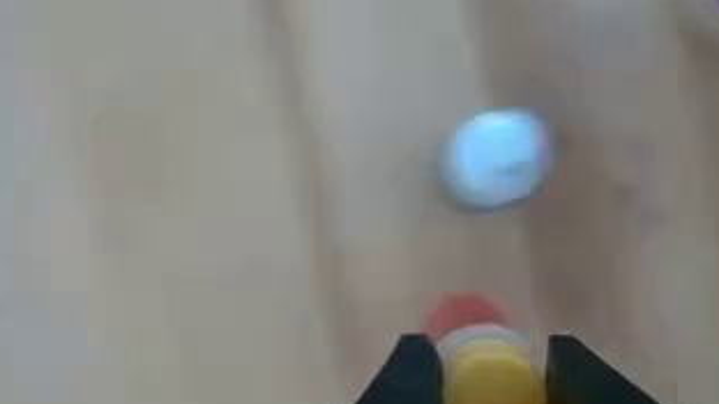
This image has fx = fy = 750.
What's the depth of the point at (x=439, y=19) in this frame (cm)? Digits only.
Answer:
17.0
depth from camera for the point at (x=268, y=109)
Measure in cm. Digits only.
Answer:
17.2
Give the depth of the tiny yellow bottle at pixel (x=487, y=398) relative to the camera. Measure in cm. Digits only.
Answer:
9.2
